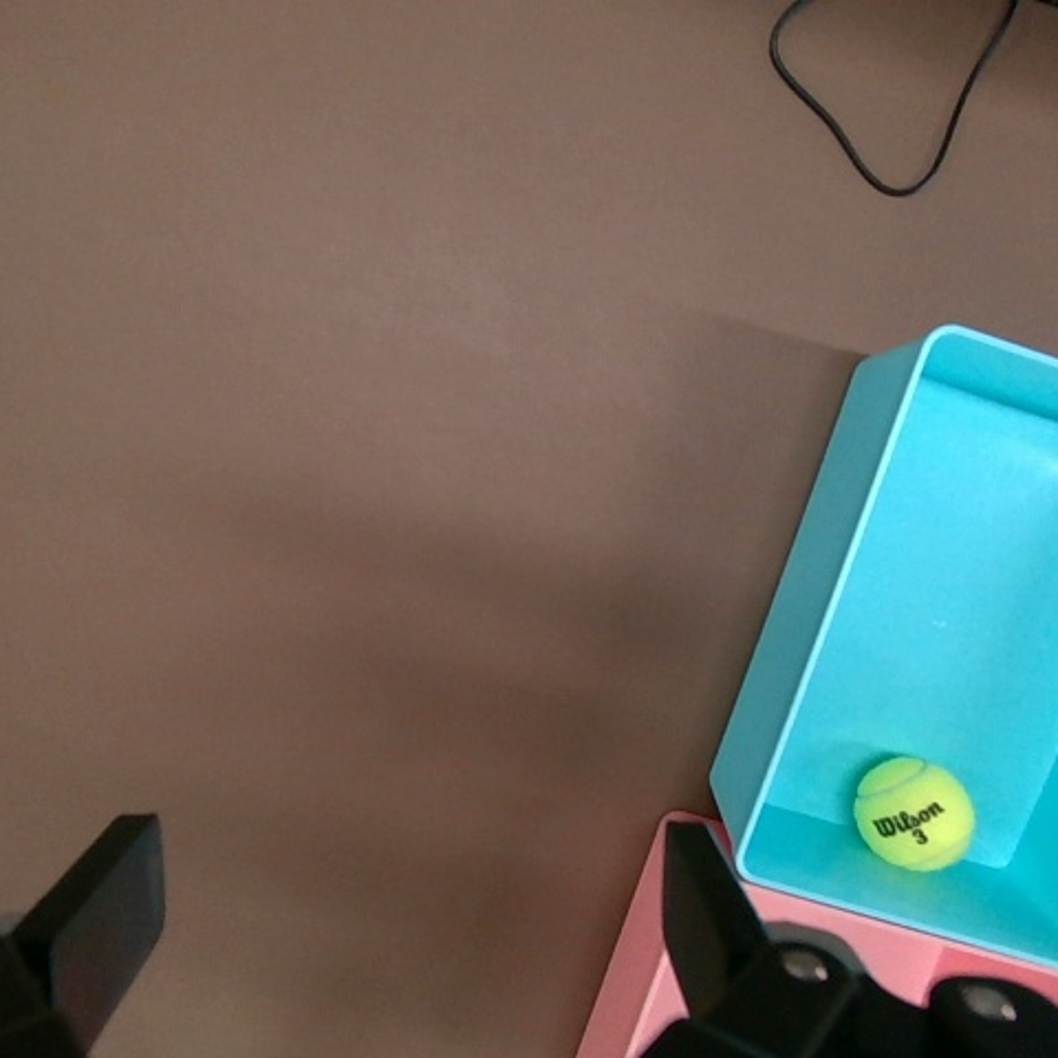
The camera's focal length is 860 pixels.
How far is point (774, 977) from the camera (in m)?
0.103
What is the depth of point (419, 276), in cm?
52.4
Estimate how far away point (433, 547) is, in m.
0.550
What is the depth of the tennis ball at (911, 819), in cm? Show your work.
Actual size ≈ 6.7 cm
Edges: (897, 865), (930, 765)
Size in the image = √((930 - 897)² + (865 - 765)²) = 105 px
Depth = focal length × actual size / size in the image = 860 × 6.7 / 105 = 54.9 cm
